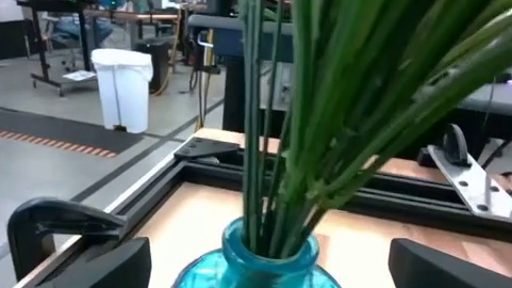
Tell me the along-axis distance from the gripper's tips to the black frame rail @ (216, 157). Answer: ~27.7 centimeters
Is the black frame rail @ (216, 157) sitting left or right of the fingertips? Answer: left
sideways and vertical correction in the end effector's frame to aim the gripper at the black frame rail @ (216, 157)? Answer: left 3.9 centimeters, then down 3.9 centimeters
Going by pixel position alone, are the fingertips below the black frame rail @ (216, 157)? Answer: yes
